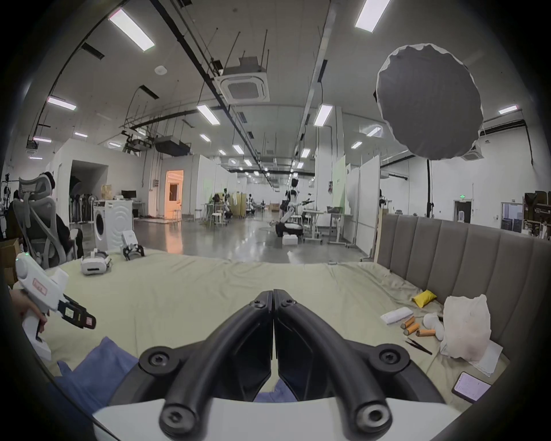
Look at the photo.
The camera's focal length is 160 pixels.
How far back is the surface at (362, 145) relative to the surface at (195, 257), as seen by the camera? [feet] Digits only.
18.5
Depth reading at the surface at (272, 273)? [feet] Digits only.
2.7
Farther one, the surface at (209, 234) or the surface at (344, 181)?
surface at (209, 234)
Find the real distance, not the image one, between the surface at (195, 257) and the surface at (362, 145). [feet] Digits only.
27.2
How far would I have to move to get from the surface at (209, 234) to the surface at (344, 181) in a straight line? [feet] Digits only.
12.0
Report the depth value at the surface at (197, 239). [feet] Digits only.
11.5
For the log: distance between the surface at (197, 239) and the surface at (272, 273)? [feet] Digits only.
10.6
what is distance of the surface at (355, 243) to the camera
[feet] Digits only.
10.6
